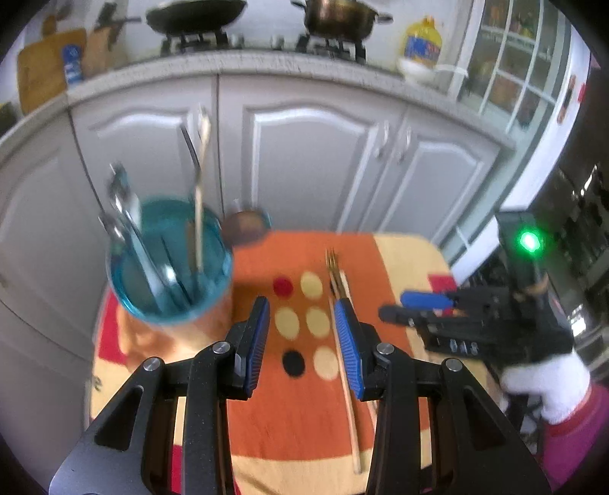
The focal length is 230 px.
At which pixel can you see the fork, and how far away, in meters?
[332,263], 0.358 meters

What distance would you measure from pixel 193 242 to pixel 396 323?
21.0 cm

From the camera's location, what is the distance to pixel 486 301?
163 mm

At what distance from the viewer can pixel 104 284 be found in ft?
2.010

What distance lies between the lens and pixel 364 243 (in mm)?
399

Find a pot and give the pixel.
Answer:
(339, 17)

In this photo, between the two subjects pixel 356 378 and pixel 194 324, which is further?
pixel 194 324

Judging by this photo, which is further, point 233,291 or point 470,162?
point 470,162

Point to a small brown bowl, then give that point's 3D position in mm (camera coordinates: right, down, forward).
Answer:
(245, 226), at (-43, -17, 176)

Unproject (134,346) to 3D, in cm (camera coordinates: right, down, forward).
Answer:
(-21.4, 12.5, 22.6)

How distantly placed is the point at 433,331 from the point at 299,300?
20.0 centimetres

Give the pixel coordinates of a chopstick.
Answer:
(347, 392)

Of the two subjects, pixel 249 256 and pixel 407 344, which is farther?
pixel 249 256

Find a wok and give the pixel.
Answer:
[196,15]

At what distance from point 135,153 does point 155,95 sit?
0.177 m

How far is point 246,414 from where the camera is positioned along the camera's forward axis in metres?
0.207

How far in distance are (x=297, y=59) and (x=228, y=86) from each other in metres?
0.158

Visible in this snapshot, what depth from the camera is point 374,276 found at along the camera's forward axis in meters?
0.356

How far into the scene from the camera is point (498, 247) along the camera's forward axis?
653 mm

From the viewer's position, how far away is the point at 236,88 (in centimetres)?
40.6

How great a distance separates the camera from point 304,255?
363mm

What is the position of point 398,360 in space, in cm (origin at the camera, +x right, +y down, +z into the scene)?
(3.4, 3.9, 7.0)
